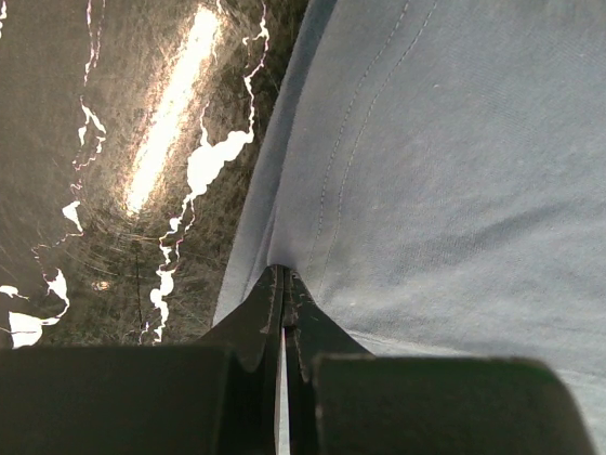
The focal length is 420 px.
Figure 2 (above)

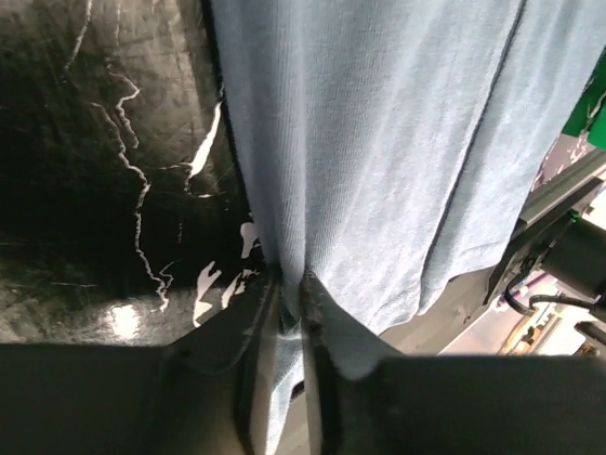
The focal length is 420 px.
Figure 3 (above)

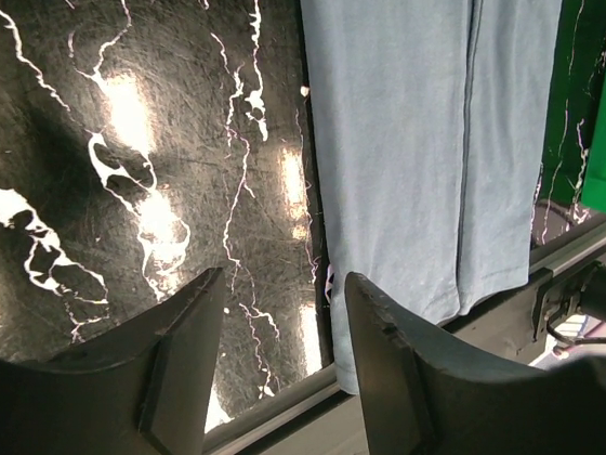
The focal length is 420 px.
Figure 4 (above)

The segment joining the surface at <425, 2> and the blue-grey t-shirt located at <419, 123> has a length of 7.3 cm.
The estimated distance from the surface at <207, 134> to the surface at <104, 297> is 9.4 cm.
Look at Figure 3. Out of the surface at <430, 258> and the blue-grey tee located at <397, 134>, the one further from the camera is the surface at <430, 258>.
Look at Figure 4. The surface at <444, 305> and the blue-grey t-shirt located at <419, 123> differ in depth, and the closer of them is the blue-grey t-shirt located at <419, 123>.
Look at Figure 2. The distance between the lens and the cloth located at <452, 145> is 13.3 cm.
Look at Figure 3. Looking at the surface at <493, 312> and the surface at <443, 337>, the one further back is the surface at <493, 312>.
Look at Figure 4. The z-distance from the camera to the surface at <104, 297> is 20.3 cm.
